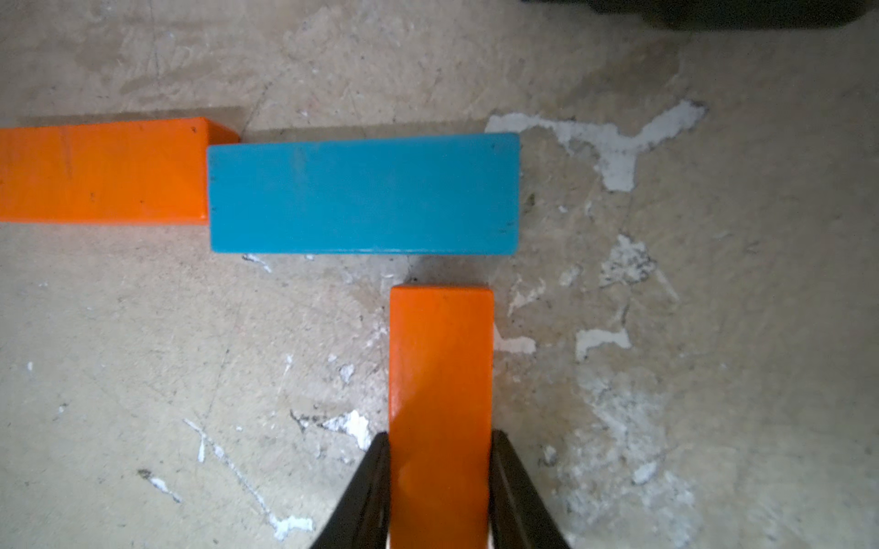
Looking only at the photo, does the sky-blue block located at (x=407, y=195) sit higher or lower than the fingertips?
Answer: Higher.
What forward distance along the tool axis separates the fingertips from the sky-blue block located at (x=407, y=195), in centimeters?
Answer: Roughly 2.0 centimeters.
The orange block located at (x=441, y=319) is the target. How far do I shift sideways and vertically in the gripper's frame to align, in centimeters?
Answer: Right: 0.1 centimeters; up: 4.1 centimeters.
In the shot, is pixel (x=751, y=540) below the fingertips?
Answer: Yes.
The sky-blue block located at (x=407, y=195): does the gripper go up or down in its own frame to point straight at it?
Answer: Up.
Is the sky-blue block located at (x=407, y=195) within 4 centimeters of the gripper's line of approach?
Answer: No.
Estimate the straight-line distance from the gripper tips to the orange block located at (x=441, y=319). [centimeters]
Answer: Roughly 4.1 centimeters.
